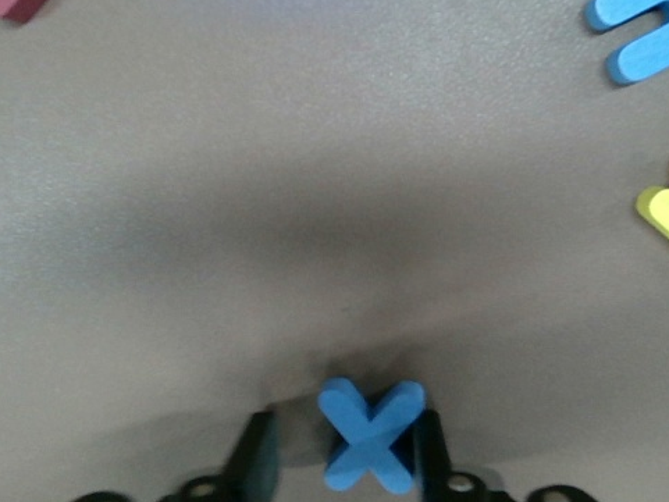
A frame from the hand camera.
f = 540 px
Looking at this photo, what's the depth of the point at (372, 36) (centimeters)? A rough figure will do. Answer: 13 centimeters
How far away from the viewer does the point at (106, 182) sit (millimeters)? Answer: 147 millimeters
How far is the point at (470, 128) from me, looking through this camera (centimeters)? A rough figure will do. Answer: 13 centimeters
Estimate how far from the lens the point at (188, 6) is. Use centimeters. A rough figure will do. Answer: 13 centimeters
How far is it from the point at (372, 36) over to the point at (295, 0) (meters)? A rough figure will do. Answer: 0.02 meters
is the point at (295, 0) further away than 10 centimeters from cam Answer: yes
